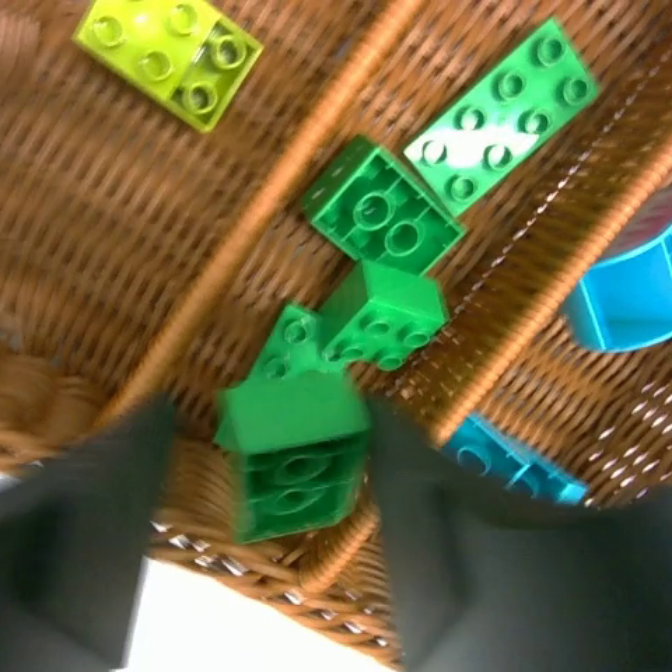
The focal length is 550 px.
Coming at the dark green studded plastic brick at pixel (538, 90) from the side nearest the gripper: is that from the right or left in the image? Answer in JSON.
Answer:
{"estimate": "left"}
If y coordinates were measured upward from the bottom edge of the photo, which of the small dark green lego at pixel (366, 203) or the dark green studded plastic brick at pixel (538, 90) would have the larger y? Answer in JSON.
Answer:
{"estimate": "the dark green studded plastic brick"}
Moving the dark green studded plastic brick at pixel (538, 90) which way, right or left, would make it more off-centre in the picture? Answer in JSON.
Answer:
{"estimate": "right"}
With pixel rows counted downward from the top edge, which has the smaller row number, the dark green studded plastic brick at pixel (538, 90) or the small dark green lego at pixel (366, 203)? Answer in JSON.
Answer:
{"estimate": "the dark green studded plastic brick"}
